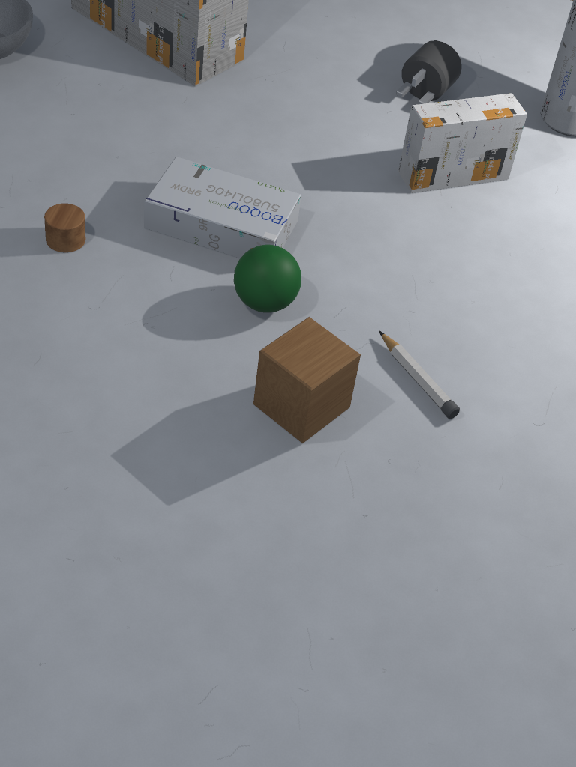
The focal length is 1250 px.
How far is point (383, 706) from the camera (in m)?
0.703
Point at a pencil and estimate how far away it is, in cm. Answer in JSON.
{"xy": [421, 377], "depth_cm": 86.3}
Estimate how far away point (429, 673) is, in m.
0.720
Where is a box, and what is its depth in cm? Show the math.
Location: (461, 142)
Edge pixels: (402, 150), (521, 135)
Span in the image = √((521 − 402)² + (150 − 135)²) = 120 px
True span ≈ 9.6 cm
Distance = focal length × true span ÷ span in the image = 1250 × 9.6 ÷ 120 = 100.0 cm
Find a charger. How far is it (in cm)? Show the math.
Location: (430, 72)
Edge pixels: (409, 92), (453, 48)
Span in the image = √((453 − 409)² + (92 − 48)²) = 62 px
True span ≈ 5.2 cm
Distance = focal length × true span ÷ span in the image = 1250 × 5.2 ÷ 62 = 104.8 cm
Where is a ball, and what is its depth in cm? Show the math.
Location: (267, 279)
Edge pixels: (267, 244), (267, 312)
Span in the image = 312 − 244 = 68 px
True span ≈ 4.8 cm
Distance = focal length × true span ÷ span in the image = 1250 × 4.8 ÷ 68 = 88.2 cm
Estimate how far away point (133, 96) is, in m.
1.064
